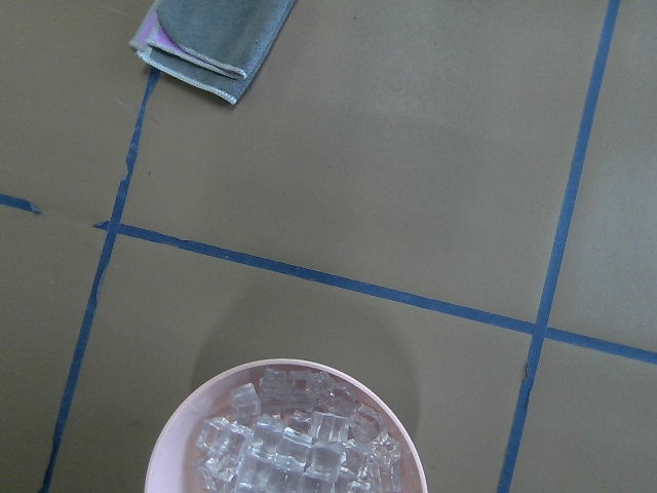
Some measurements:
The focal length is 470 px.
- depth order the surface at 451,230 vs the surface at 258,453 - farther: The surface at 451,230.
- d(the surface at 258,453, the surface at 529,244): 11 inches.
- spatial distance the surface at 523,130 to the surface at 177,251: 13 inches.
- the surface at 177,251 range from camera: 18 inches.
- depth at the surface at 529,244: 17 inches.
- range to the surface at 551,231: 17 inches.
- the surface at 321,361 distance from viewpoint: 17 inches.
